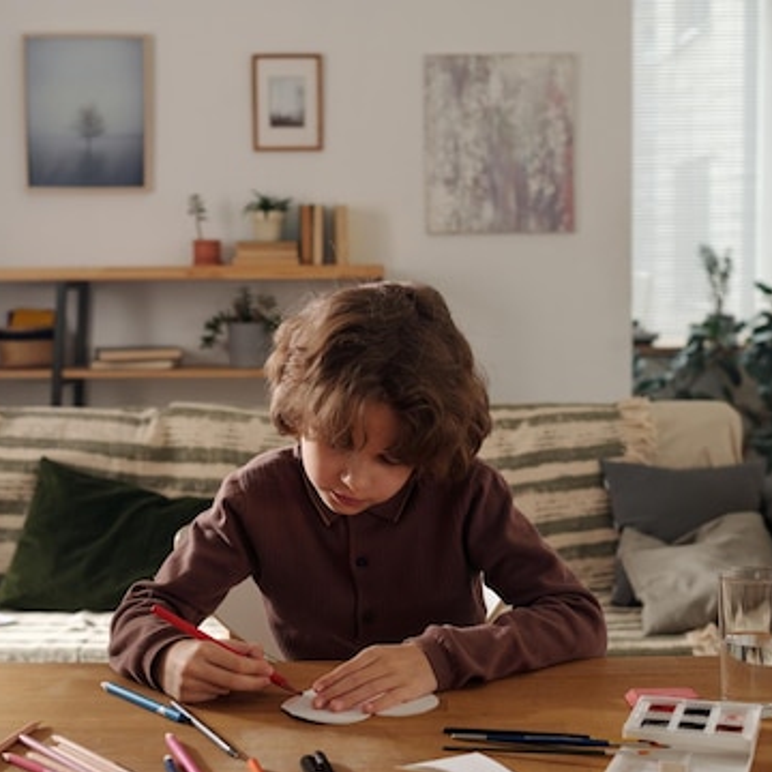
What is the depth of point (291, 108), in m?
5.113
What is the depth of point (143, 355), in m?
5.051
